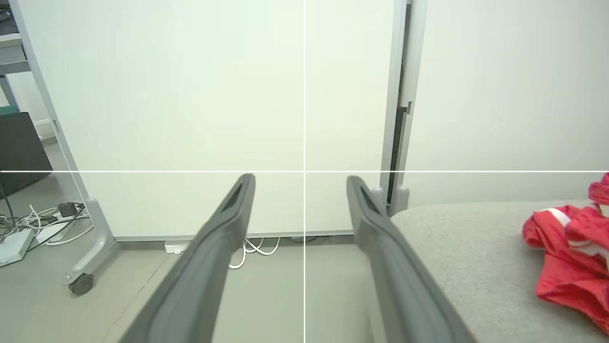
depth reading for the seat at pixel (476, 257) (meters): 0.30
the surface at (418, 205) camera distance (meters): 0.76
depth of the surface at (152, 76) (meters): 0.61
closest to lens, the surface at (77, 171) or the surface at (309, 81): surface at (309, 81)
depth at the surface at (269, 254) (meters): 0.82
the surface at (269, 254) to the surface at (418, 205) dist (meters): 0.54
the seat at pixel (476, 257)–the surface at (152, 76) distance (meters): 0.79
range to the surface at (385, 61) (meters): 0.59
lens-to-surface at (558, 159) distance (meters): 0.68
